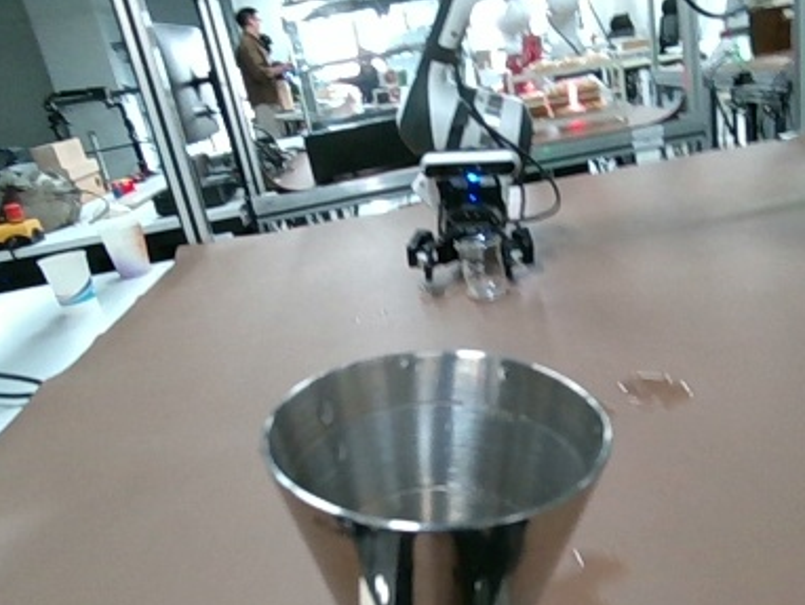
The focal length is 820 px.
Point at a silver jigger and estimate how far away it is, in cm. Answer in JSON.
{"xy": [435, 475], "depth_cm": 13.6}
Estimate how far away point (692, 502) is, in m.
0.46
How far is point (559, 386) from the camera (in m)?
0.13
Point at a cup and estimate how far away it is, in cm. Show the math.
Position in the image: (66, 270)
Edges: (60, 253), (73, 304)
Size in pixels = sqrt((73 - 60)**2 + (304 - 253)**2) = 53 px
Physical size ~ 7.7 cm
Distance from the camera = focal length * physical size / size in pixels = 820 * 7.7 / 53 = 119.1 cm
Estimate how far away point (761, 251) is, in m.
0.89
